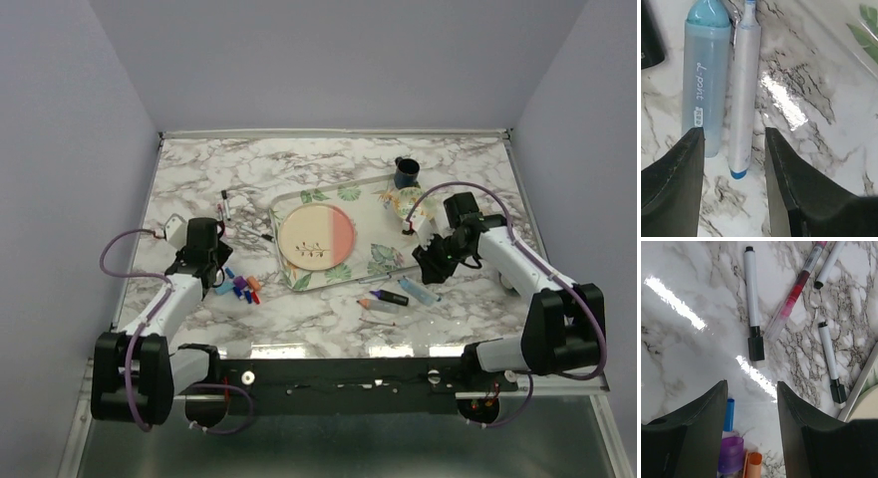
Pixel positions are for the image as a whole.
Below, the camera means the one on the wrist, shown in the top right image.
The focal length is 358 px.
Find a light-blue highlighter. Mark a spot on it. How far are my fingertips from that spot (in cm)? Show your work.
Where the fingertips would meet: pixel (734, 136), depth: about 14.9 cm
Light-blue highlighter: pixel (704, 64), depth: about 18.3 cm
Forward = object depth - fingertip depth = 18.3 - 14.9 = 3.4 cm
Right of the fingertips: about -1.7 cm
Down from the fingertips: about -3.2 cm
Straight-line distance = sqrt(forward^2 + right^2 + down^2) = sqrt(3.4^2 + (-1.7)^2 + (-3.2)^2) = 5.0 cm
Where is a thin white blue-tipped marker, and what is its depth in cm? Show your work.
Pixel: (742, 83)
Edge pixels: (731, 81), (757, 83)
Size in the image = sqrt((757 - 731)^2 + (83 - 81)^2) = 26 px
True size: about 1.4 cm
Depth = focal length * true size / size in the image = 358 * 1.4 / 26 = 19.3 cm
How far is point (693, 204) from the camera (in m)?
0.117
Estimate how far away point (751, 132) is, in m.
0.208
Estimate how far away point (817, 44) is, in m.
0.185
